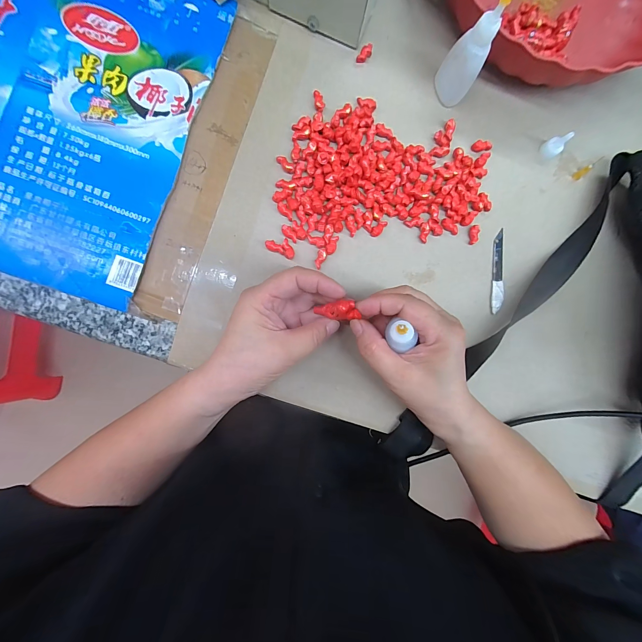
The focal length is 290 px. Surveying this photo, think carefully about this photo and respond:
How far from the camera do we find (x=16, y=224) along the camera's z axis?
9.45 inches

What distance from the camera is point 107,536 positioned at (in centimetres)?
18.8

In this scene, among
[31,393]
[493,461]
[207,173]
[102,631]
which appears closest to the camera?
[102,631]

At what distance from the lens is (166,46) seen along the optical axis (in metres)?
0.252

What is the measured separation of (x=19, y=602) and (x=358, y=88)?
0.428 m

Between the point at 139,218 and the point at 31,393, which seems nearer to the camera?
the point at 139,218

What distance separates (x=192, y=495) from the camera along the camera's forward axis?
0.200 meters

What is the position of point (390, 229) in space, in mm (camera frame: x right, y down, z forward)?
(66, -87, 274)

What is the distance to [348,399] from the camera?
0.911 feet

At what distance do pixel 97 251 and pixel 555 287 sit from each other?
413 mm

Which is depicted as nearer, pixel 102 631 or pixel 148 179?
pixel 102 631

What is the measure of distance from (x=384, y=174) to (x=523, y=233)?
0.152 m

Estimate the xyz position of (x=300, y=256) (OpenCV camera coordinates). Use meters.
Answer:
(-0.019, -0.060, 0.268)

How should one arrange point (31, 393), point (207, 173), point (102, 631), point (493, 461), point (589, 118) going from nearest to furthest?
point (102, 631) < point (493, 461) < point (207, 173) < point (589, 118) < point (31, 393)

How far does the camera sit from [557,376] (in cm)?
28.9

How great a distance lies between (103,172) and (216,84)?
0.126m

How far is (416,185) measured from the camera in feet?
0.887

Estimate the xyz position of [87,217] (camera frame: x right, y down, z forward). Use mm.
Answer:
(-199, -88, 247)

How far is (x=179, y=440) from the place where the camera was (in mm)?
231

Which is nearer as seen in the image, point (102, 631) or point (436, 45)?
point (102, 631)

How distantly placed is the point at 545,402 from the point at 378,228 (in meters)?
0.240

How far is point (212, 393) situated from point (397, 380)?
5.40 inches

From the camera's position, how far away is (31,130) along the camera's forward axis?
0.796 feet
